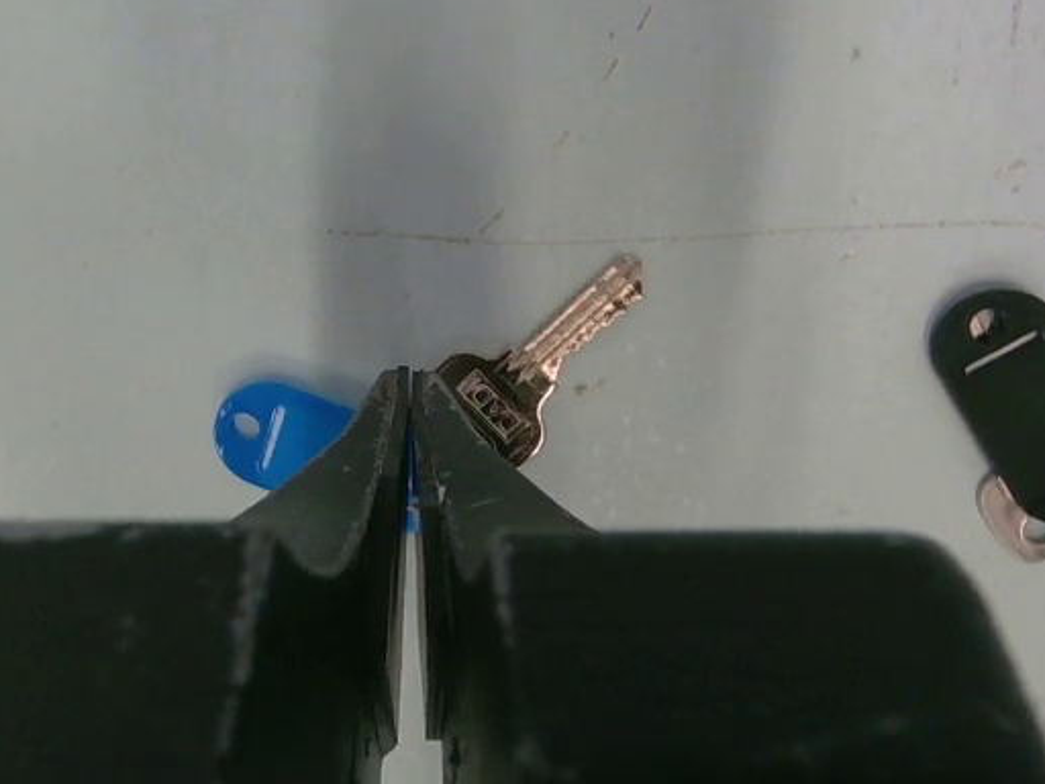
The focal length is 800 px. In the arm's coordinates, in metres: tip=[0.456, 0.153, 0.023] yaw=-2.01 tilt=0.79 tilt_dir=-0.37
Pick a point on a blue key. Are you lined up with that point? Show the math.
Blue key: pixel (266, 429)
Spot straight below the gripper: (415, 373)
Offset right in the image ≈ -0.030 m
Offset up in the image ≈ -0.011 m
Image right, in the arm's axes = (cos(yaw), sin(yaw)) = (cos(-2.01), sin(-2.01)) = (-0.425, -0.905)
Image up, in the arm's axes = (-sin(yaw), cos(yaw)) = (0.905, -0.425)
Move = offset right × image right + offset up × image up = -0.030 × (-0.425, -0.905) + (-0.011) × (0.905, -0.425) = (0.003, 0.032) m
Goal = tip + move = (0.456, 0.153) + (0.003, 0.032) = (0.459, 0.185) m
Length of the move = √(0.003² + 0.032²) = 0.032 m
Lined up (within 0.02 m)? 0.032 ≥ 0.02, so no
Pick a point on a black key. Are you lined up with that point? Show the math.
Black key: pixel (1003, 354)
Spot straight below the gripper: (415, 373)
Offset right in the image ≈ 0.114 m
Offset up in the image ≈ 0.005 m
Image right, in the arm's axes = (cos(yaw), sin(yaw)) = (cos(-2.01), sin(-2.01)) = (-0.425, -0.905)
Image up, in the arm's axes = (-sin(yaw), cos(yaw)) = (0.905, -0.425)
Move = offset right × image right + offset up × image up = 0.114 × (-0.425, -0.905) + 0.005 × (0.905, -0.425) = (-0.044, -0.105) m
Goal = tip + move = (0.456, 0.153) + (-0.044, -0.105) = (0.412, 0.048) m
Length of the move = √((-0.044)² + (-0.105)²) = 0.114 m
Lined up (within 0.02 m)? 0.114 ≥ 0.02, so no
